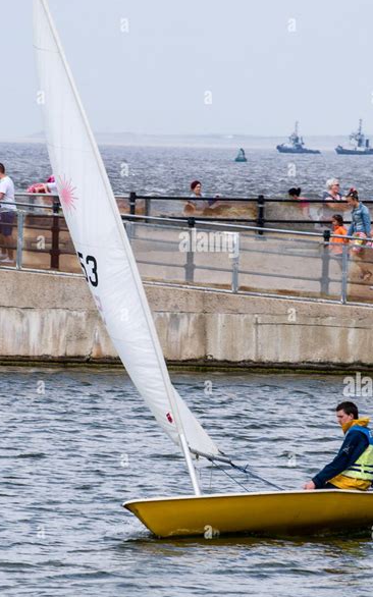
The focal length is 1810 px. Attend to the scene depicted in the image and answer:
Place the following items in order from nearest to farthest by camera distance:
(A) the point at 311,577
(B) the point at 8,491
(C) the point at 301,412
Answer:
1. (A) the point at 311,577
2. (B) the point at 8,491
3. (C) the point at 301,412

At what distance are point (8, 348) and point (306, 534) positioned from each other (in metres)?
11.1

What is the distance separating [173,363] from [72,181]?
11036 mm

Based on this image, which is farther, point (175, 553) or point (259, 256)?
point (259, 256)

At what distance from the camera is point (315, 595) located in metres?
17.5

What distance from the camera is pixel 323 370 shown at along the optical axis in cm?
3017

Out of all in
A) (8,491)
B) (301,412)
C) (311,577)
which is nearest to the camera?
(311,577)

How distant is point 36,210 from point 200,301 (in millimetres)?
4158

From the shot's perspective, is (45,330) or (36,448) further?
(45,330)

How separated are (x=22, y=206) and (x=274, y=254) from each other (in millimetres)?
4576

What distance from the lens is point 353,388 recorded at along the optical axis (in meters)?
29.8

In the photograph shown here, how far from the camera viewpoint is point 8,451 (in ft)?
80.0

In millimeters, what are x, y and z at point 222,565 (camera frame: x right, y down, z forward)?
(370, 2735, 18560)

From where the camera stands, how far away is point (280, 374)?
3038cm

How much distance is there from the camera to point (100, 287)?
63.2 feet

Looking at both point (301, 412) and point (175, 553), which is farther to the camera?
point (301, 412)

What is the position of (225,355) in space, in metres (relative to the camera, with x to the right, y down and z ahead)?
(0.65, 0.94, 29.97)

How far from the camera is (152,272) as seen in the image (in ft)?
99.2

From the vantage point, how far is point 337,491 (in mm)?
19315

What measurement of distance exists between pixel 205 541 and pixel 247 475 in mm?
4166

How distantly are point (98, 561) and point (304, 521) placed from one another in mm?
2397

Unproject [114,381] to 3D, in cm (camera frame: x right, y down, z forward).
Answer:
(-119, 137, 3000)

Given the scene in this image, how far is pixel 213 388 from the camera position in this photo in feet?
96.6
